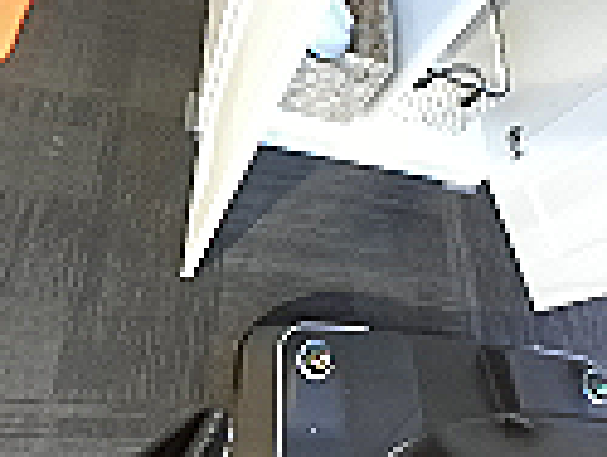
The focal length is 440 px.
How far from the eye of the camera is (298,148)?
3.605 ft

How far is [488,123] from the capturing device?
1.241 meters

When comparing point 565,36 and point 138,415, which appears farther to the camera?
point 565,36

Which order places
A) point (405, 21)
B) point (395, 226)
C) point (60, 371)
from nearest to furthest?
point (60, 371), point (405, 21), point (395, 226)

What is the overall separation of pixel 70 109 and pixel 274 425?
781 mm

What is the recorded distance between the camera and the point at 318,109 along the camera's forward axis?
1026 mm

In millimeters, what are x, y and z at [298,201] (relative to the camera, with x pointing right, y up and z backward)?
(-12, 64, -1051)

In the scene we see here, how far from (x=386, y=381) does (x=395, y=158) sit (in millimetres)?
661

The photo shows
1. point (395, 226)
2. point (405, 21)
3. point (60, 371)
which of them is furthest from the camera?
point (395, 226)

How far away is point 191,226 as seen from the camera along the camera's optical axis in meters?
0.808

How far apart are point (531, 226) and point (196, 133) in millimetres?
848

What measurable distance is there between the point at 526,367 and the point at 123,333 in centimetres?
72.5

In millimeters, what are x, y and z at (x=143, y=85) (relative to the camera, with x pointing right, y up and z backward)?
(-377, 337, -1016)

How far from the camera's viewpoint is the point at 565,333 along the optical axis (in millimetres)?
1210

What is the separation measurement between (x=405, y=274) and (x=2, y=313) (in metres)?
0.854

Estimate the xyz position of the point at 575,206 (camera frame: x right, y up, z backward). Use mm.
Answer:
(611, 49, -1002)

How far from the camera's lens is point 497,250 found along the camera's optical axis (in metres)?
1.237

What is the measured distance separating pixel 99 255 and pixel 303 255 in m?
0.432

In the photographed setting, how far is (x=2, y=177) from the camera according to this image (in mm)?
816

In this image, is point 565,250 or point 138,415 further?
point 565,250

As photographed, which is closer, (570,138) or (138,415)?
(138,415)

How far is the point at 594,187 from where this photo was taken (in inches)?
37.91

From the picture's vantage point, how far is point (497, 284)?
3.896 feet
